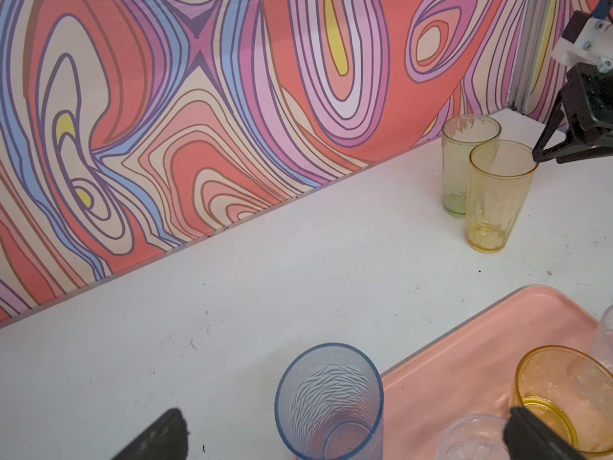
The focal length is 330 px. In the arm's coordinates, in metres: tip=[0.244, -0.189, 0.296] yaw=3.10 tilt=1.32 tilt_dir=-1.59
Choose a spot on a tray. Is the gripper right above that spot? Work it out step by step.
Tray: pixel (452, 380)
Where the gripper would land: below the picture
Gap right in the picture ~ 0.096 m
Gap up in the picture ~ 0.145 m
Picture right, in the arm's axes = (cos(yaw), sin(yaw)) = (cos(3.10), sin(3.10)) = (-0.999, 0.042)
Picture up, in the arm's axes = (-sin(yaw), cos(yaw)) = (-0.042, -0.999)
Move = gap right * picture right + gap up * picture up = 0.096 * (-0.999, 0.042) + 0.145 * (-0.042, -0.999) = (-0.102, -0.141) m
Target = tip + move = (0.244, -0.189) + (-0.102, -0.141) = (0.142, -0.330) m
Length of the move = sqrt((-0.102)**2 + (-0.141)**2) = 0.174 m
Lined up (within 0.02 m)? 0.174 >= 0.02, so no
